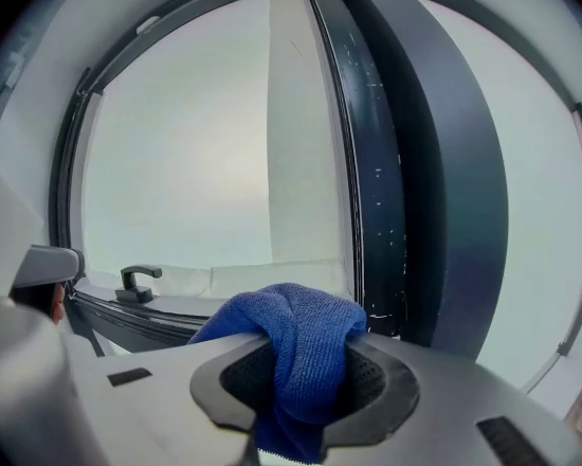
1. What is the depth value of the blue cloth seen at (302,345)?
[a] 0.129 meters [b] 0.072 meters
b
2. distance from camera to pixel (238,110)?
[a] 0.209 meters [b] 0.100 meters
a
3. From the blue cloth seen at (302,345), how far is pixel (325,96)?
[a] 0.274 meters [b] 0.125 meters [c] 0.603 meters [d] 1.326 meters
a
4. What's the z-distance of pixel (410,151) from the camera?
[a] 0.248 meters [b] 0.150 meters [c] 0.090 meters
c
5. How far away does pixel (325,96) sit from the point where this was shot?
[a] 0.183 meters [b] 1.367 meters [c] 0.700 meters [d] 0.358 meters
a
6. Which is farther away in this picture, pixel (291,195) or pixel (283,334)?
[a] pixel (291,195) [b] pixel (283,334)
a
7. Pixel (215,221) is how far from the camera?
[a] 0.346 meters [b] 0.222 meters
b
